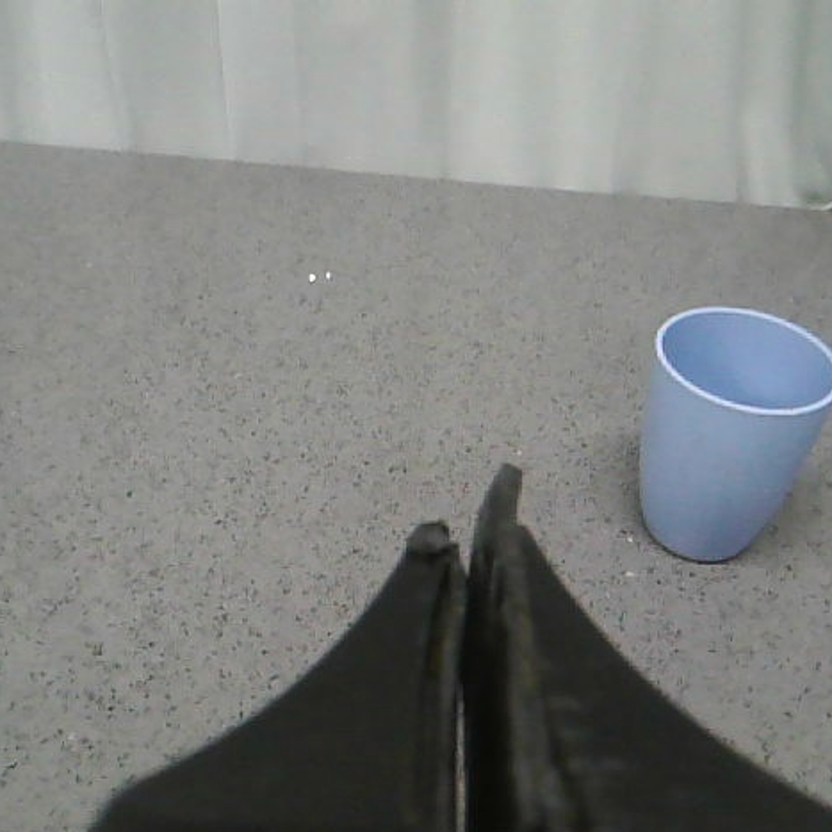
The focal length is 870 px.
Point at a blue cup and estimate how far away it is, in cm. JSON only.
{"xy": [731, 433], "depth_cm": 35.6}
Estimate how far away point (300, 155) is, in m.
0.746
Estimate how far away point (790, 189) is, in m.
0.752
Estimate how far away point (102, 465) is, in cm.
44.6
